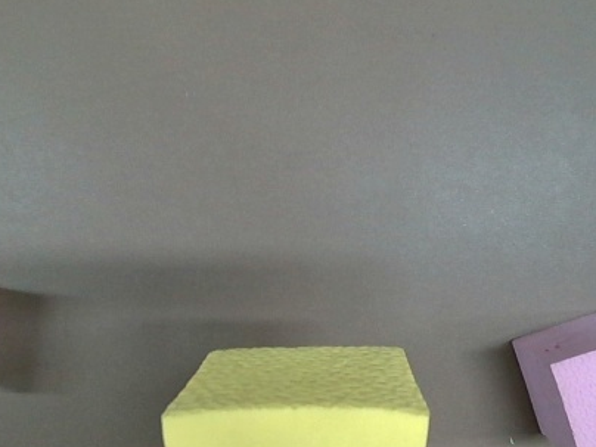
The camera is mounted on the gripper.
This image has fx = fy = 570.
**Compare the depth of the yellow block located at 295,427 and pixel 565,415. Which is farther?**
Pixel 565,415.

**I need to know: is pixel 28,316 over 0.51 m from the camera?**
No.

